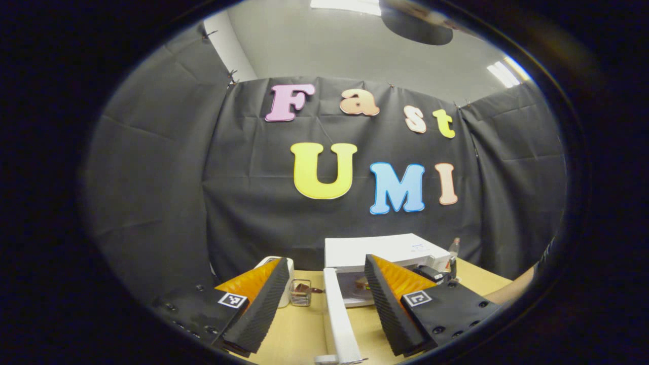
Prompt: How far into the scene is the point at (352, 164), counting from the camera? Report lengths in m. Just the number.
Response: 0.849

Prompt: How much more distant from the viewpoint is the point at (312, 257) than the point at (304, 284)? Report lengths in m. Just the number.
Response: 0.255

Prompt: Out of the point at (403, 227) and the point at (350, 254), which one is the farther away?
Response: point at (403, 227)

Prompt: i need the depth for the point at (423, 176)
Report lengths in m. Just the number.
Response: 0.873

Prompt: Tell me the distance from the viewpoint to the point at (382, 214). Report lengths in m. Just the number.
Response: 0.835

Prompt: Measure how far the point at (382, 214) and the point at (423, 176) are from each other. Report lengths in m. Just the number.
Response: 0.389

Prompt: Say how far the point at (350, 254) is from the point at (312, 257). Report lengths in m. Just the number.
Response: 0.361

